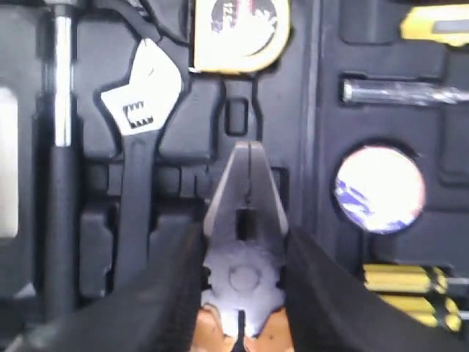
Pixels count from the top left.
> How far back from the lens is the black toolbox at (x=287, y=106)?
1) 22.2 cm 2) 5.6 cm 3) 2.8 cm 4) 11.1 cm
1)
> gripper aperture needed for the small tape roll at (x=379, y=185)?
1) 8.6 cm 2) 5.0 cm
2)
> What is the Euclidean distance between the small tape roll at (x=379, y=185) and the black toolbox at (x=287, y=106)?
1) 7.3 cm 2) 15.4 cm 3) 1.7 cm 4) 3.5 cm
1)
